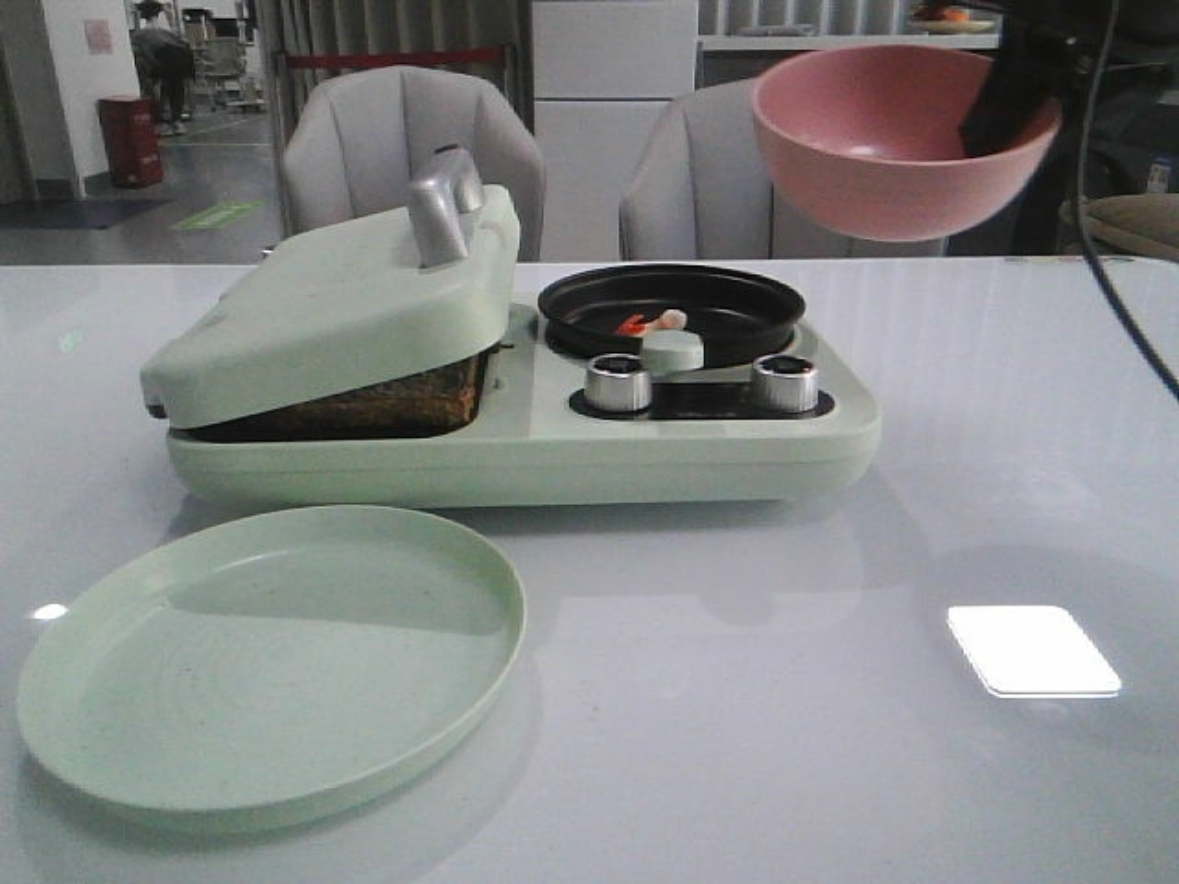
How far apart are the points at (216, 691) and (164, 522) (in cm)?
16.8
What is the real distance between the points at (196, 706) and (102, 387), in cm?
40.6
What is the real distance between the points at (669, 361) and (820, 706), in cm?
16.1
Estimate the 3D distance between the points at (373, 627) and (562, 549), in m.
0.108
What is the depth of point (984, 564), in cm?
43.3
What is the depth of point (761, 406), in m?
0.451
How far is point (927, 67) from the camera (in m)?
0.462
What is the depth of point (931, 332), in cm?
75.8
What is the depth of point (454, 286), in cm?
40.6
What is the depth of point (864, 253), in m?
1.357
